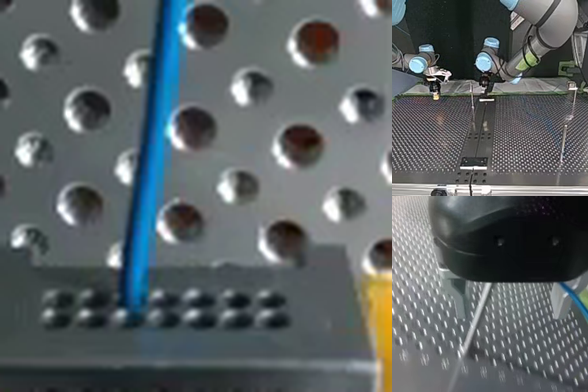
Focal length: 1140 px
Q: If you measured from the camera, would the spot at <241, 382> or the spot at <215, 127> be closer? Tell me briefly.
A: It's the spot at <241, 382>.
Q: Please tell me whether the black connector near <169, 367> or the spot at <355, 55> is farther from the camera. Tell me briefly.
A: I think the spot at <355, 55>.
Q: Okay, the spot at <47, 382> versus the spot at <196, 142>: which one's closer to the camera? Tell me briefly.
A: The spot at <47, 382>, it seems.
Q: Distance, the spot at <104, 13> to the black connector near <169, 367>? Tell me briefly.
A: Approximately 11.4 centimeters.
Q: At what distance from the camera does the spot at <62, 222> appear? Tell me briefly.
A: Close to 22.7 centimeters.
